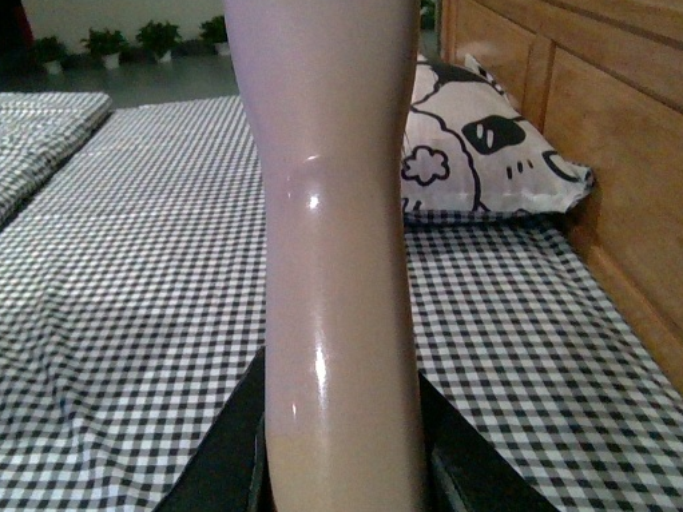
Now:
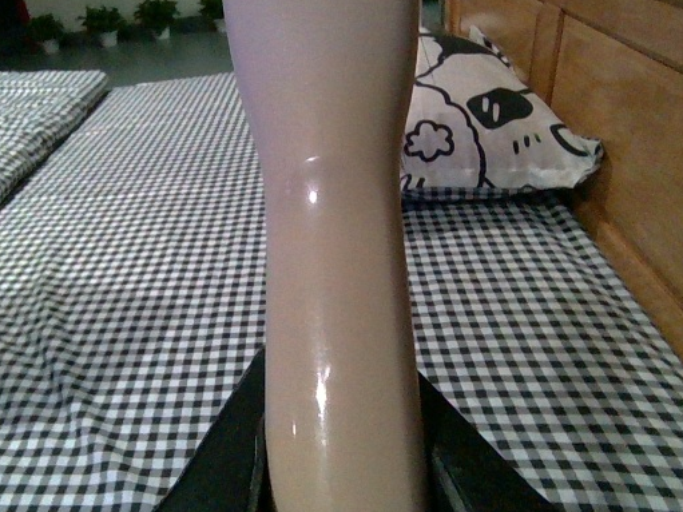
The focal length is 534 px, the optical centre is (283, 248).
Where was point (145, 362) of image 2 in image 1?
[146, 379]
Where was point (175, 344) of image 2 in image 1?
[176, 361]
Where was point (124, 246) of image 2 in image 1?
[127, 265]
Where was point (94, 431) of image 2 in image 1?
[96, 446]
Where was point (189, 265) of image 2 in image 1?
[190, 284]
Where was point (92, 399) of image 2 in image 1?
[94, 414]
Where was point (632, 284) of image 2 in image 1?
[622, 305]
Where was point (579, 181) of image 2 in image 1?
[570, 205]
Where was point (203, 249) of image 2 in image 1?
[204, 268]
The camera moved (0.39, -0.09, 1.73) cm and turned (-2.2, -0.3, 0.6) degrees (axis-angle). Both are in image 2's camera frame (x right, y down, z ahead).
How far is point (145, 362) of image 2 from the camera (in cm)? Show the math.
In image 1: (146, 379)
Lens distortion: small
With the camera's turn undone = (146, 379) rotated by (2.2, 0.3, -0.6) degrees = (151, 359)
Parallax in x = 151 - 145 = 6 px, too small to triangulate
Depth ~ 63.3 cm
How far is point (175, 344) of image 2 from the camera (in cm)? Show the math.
In image 1: (176, 361)
Lens distortion: small
With the camera's turn undone = (176, 361) rotated by (2.2, 0.3, -0.6) degrees = (181, 341)
Parallax in x = 181 - 175 = 6 px, too small to triangulate
Depth ~ 65.4 cm
